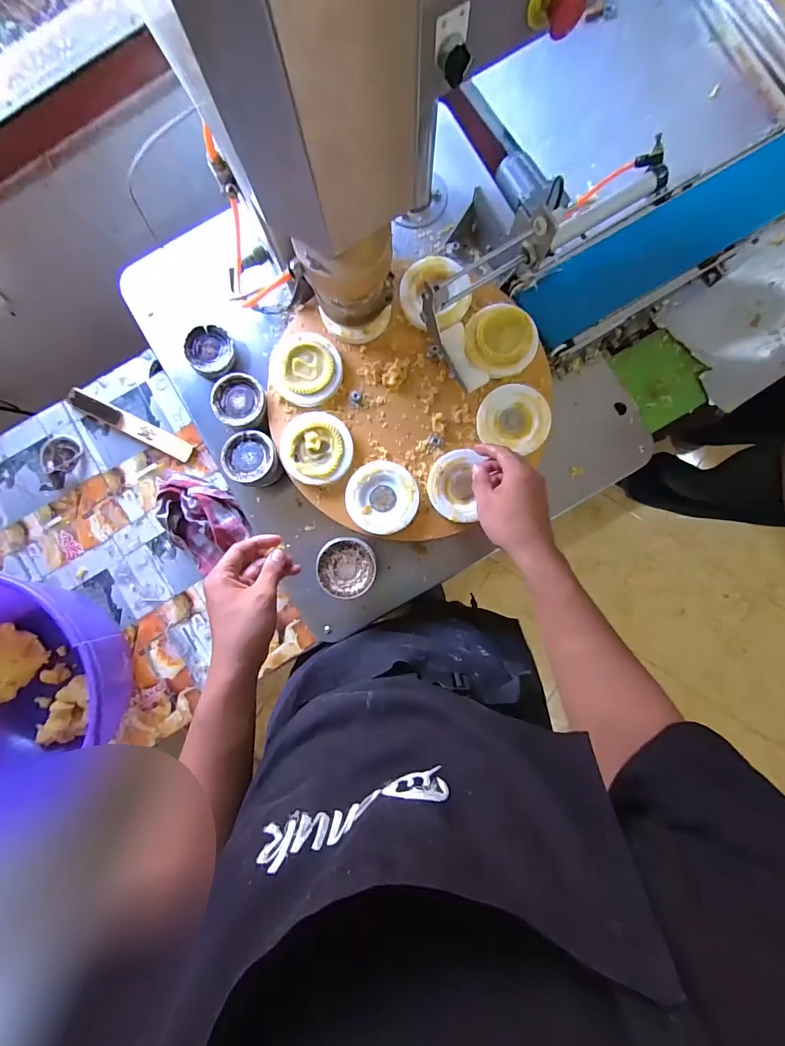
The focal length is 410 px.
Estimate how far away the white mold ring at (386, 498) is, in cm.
57.3
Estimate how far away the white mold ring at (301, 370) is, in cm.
57.5
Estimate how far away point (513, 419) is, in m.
0.558
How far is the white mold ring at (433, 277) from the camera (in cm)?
57.6
